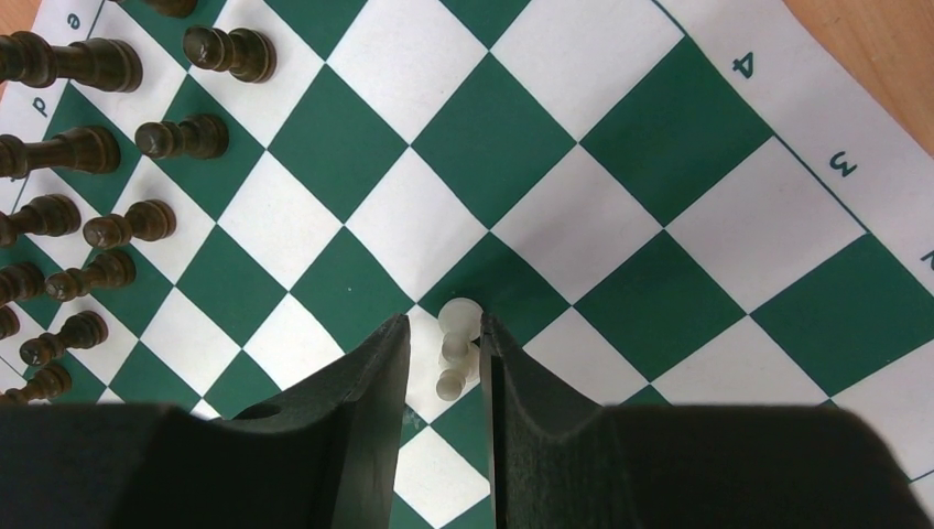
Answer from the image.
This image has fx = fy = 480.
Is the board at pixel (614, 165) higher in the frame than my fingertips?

yes

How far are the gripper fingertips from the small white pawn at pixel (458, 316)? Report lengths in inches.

0.4

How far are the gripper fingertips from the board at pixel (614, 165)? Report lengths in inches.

2.8

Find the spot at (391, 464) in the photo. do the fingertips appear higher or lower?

higher

